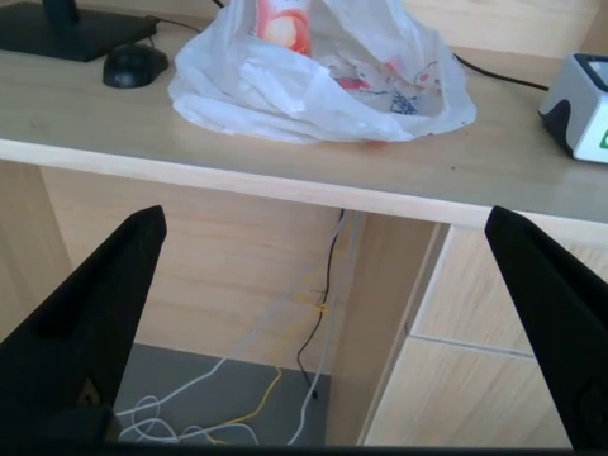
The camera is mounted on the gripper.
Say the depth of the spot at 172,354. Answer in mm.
Looks like 1150 mm.
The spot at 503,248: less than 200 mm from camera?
yes
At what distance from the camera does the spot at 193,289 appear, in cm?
It's 102.0 cm away.
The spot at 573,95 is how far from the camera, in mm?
380 mm, roughly.
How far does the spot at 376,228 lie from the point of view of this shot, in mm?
630 mm or so.
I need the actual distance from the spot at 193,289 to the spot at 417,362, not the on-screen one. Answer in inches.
Straight line: 28.9 in.
